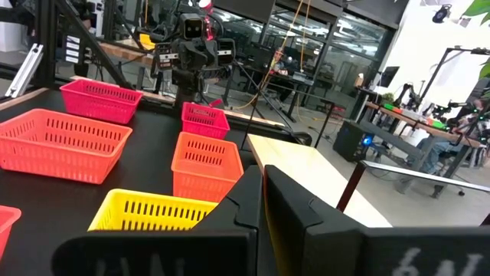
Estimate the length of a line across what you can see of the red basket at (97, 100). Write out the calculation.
Physical size ~ 16.7 cm
Edges: (62, 93), (135, 107)
Apparent size = sqrt((135 - 62)**2 + (107 - 93)**2) = 74 px
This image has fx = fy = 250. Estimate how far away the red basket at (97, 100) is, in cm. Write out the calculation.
Distance from the camera = focal length * physical size / apparent size = 250 * 16.7 / 74 = 56.4 cm
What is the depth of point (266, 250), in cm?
37.2
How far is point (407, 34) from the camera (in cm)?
351.9
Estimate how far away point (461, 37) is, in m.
3.10
